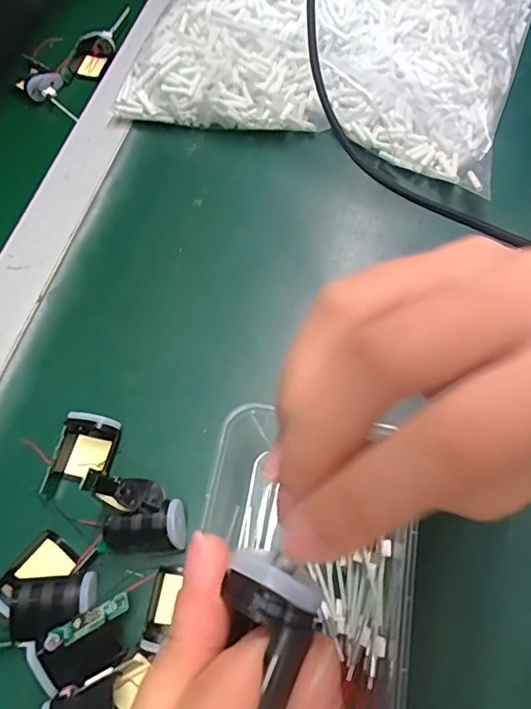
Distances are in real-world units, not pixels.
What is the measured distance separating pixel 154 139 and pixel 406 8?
0.825ft

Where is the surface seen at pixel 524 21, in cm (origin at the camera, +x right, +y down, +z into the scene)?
(24.3, -31.4, 44.4)

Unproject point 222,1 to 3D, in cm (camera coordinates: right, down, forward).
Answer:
(-3.8, -31.7, 43.9)

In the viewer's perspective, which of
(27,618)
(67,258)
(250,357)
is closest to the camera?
(27,618)

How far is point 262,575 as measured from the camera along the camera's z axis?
107 mm

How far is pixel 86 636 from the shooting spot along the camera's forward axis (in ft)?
0.937

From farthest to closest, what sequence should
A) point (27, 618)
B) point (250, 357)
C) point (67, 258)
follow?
point (67, 258), point (250, 357), point (27, 618)

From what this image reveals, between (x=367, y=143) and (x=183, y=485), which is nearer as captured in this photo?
(x=183, y=485)

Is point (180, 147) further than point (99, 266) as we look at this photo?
Yes

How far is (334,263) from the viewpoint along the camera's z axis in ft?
1.252

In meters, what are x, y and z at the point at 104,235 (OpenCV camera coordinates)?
(-0.127, -0.096, 0.408)

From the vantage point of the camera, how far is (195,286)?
390mm

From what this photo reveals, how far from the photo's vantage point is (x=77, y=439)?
351mm

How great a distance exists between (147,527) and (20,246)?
24.6 centimetres

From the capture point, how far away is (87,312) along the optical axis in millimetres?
383

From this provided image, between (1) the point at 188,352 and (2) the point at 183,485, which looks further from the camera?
(1) the point at 188,352

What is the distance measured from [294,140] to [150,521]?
1.071 feet

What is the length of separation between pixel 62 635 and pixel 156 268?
24.2 cm

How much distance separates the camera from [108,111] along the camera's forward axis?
441 mm

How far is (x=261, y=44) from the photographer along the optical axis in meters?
0.420

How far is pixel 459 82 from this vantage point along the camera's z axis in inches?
15.89

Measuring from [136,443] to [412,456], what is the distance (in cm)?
27.9

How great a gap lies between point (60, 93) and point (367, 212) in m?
0.315
